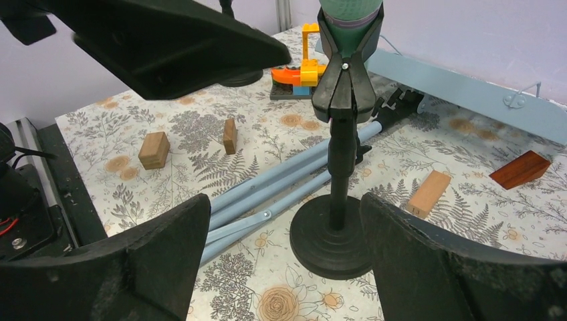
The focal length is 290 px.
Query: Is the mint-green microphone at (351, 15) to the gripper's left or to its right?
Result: right
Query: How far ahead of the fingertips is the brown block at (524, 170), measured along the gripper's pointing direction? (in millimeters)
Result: 153 mm
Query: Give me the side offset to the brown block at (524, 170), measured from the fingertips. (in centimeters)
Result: right: 31.4 cm
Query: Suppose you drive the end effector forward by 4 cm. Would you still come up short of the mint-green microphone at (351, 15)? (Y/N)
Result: Y
